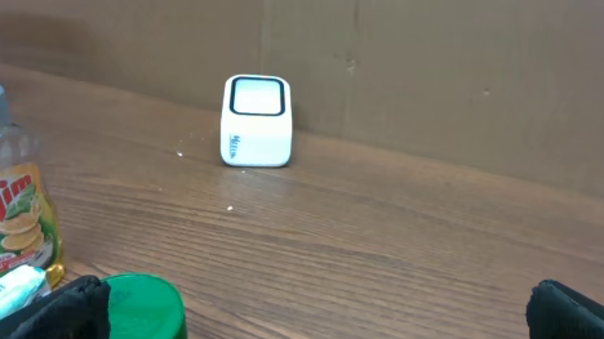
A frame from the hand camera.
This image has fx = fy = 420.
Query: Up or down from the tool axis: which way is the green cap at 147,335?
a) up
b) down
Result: b)
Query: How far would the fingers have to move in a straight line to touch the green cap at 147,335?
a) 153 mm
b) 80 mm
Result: a)
